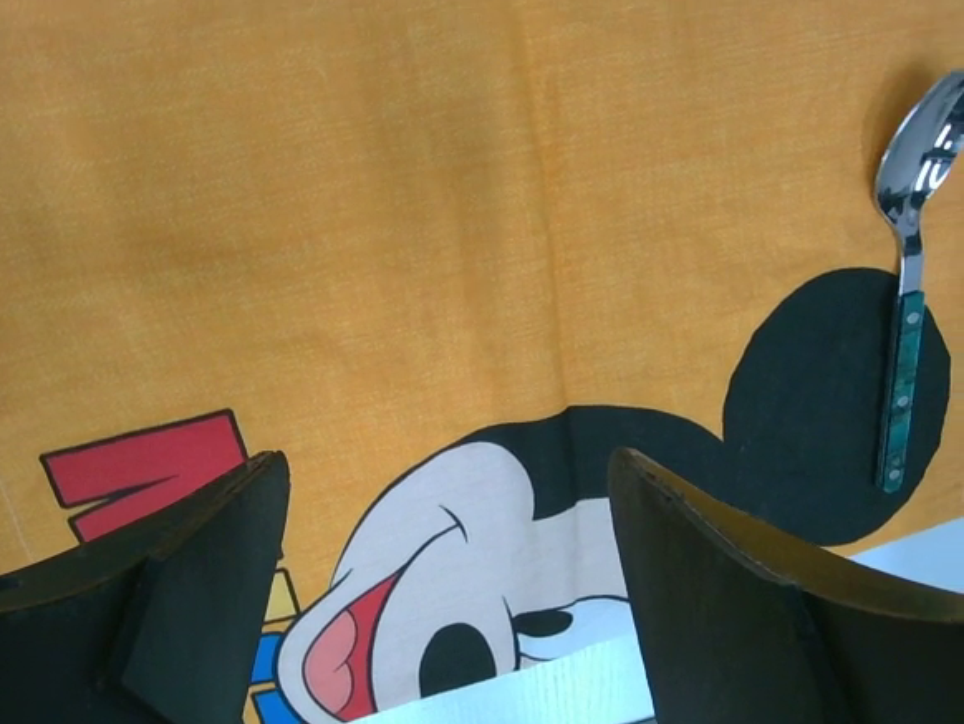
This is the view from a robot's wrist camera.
Looking at the image, is the spoon at column 925, row 143 situated on the gripper's left or right? -> Right for the spoon at column 925, row 143.
How far forward, along the gripper's axis, is the spoon at column 925, row 143 from the tips of the jaws, in centimeters? -> Something like 17.3 centimeters.
